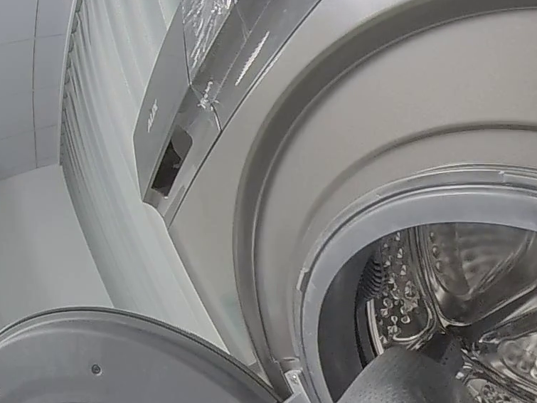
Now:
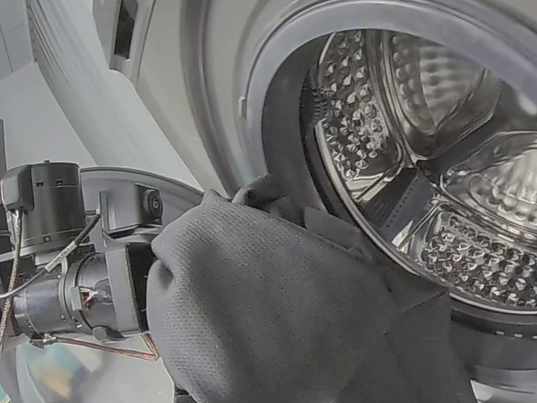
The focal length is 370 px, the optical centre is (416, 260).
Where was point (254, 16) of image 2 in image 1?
[336, 185]
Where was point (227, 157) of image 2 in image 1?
[266, 324]
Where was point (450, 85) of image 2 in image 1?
[485, 250]
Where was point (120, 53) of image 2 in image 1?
[158, 188]
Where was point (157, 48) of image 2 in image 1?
[205, 194]
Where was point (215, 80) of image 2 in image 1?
[269, 243]
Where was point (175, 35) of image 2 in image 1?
[230, 187]
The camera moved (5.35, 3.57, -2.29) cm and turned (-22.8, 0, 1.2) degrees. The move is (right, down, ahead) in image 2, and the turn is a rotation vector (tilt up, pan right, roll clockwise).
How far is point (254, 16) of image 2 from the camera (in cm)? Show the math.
Match in image 1: (336, 185)
Lens distortion: too large to triangulate
Depth ≈ 19.2 cm
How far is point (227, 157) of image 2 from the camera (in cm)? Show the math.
Match in image 1: (266, 324)
Lens distortion: too large to triangulate
Depth ≈ 33.9 cm
